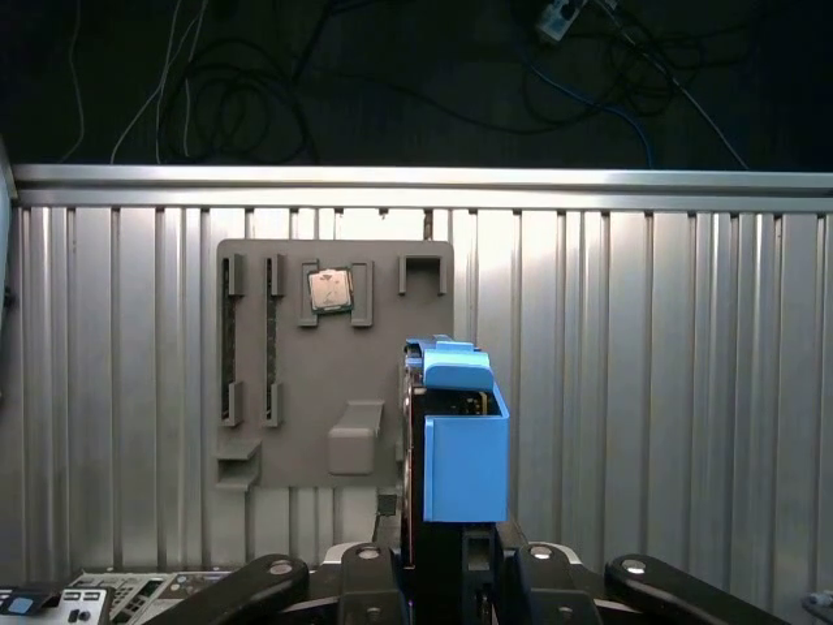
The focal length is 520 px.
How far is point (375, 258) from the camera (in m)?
0.452
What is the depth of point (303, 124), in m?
1.284
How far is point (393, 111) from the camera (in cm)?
128.5
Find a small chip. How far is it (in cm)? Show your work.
Pixel: (331, 285)
Edges: (329, 270), (333, 311)
Size in pixels = √((333 - 329)² + (311 - 270)²) = 41 px
Physical size ≈ 3.5 cm
Depth = focal length × physical size / size in pixels = 520 × 3.5 / 41 = 44.4 cm
